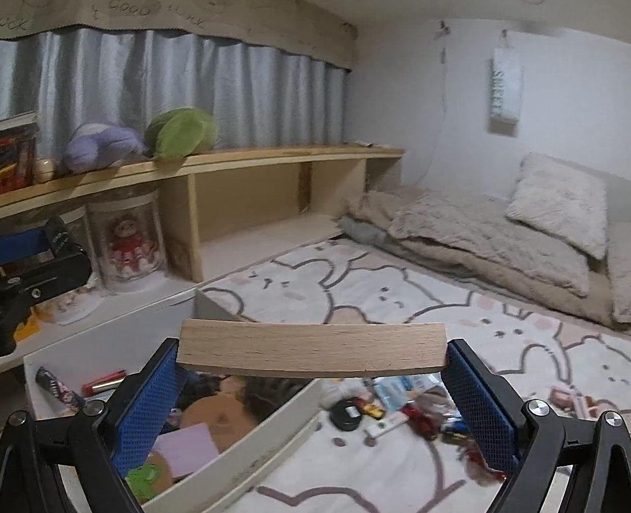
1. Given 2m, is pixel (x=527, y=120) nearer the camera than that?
Yes.
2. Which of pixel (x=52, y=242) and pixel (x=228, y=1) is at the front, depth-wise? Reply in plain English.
It looks like pixel (x=52, y=242) is nearer.
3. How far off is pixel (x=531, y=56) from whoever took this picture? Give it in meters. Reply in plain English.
0.822m.
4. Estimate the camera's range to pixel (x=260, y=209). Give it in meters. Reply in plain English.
The depth is 1.115m.
